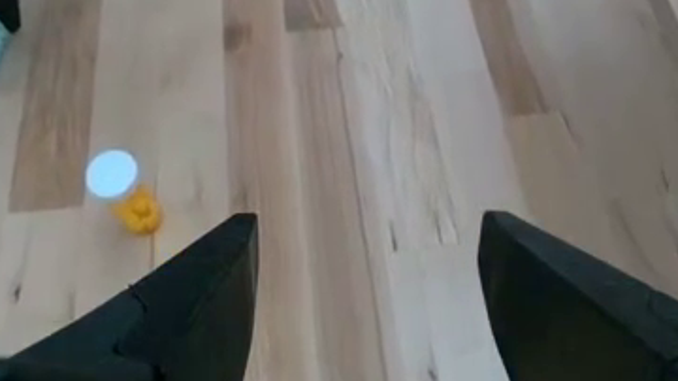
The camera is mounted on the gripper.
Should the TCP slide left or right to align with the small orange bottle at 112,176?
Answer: left
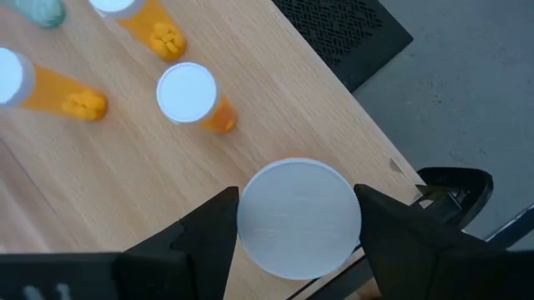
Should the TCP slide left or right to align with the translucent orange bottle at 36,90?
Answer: left
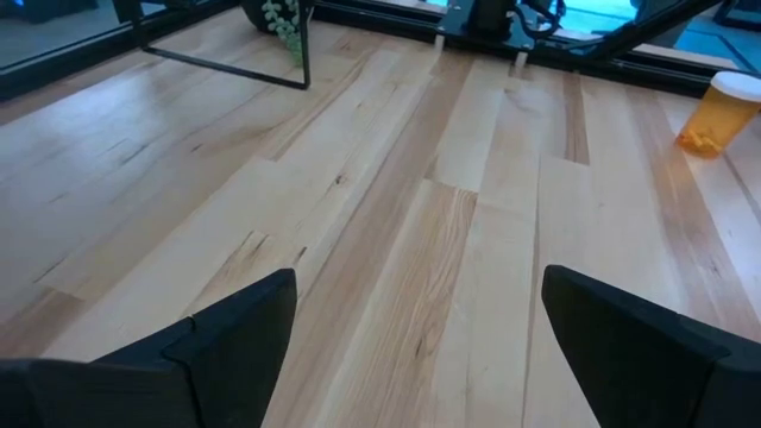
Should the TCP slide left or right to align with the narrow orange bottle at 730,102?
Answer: right
